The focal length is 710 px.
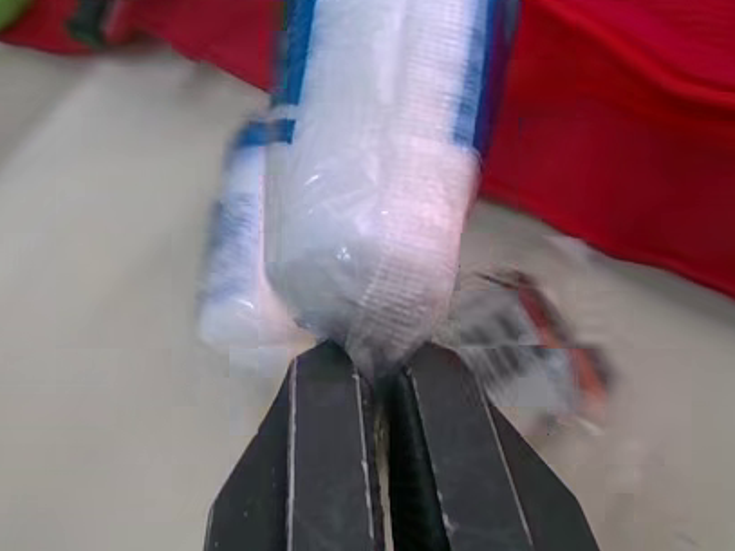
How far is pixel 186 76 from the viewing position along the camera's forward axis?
25.9 cm

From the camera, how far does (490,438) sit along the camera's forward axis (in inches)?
2.77

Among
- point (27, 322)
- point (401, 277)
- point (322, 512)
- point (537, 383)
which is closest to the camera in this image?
point (322, 512)

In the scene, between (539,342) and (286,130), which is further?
(539,342)

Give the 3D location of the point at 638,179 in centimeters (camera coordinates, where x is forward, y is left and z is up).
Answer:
(17.2, -6.2, 2.2)

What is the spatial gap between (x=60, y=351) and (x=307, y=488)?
0.580 feet

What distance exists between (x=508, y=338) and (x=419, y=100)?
8.2 centimetres

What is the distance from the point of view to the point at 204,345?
195mm

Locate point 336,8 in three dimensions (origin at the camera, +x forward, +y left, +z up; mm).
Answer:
(95, 4, 35)

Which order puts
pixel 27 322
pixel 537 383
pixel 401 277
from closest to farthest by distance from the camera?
pixel 401 277
pixel 537 383
pixel 27 322

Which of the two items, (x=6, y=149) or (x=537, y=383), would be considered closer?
(x=537, y=383)

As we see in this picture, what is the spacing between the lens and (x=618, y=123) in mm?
178

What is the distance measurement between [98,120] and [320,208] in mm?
211

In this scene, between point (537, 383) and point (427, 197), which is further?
point (537, 383)

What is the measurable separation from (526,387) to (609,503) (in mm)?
29

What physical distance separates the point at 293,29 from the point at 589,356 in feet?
0.32

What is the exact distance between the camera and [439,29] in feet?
0.30

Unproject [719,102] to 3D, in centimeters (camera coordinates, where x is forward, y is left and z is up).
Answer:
(16.7, -7.8, 3.8)

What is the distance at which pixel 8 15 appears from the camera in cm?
30.9

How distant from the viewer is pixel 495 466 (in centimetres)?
6.7

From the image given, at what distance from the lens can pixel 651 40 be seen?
18.1 cm

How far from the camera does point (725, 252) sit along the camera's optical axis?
160mm
